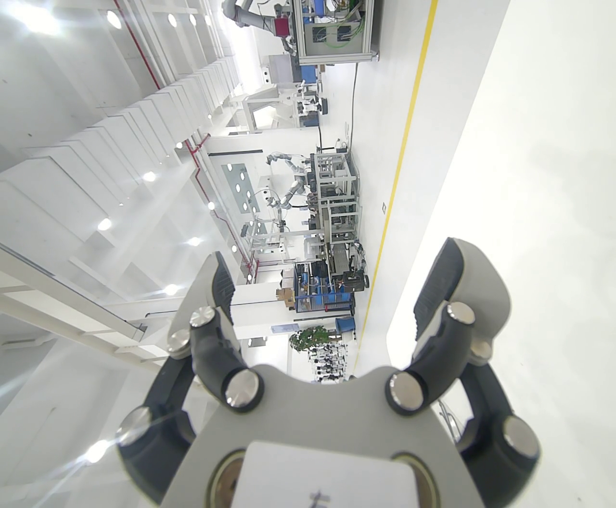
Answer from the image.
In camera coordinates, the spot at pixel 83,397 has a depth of 11.7 feet.
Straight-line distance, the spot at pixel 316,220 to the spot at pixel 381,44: 9.6 feet.
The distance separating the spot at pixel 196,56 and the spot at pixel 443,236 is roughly 26.1 feet.
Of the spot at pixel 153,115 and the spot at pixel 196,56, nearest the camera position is the spot at pixel 153,115.
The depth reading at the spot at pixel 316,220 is 15.1 feet.
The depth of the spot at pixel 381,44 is 8.1 feet.
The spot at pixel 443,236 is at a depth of 1.2 feet.
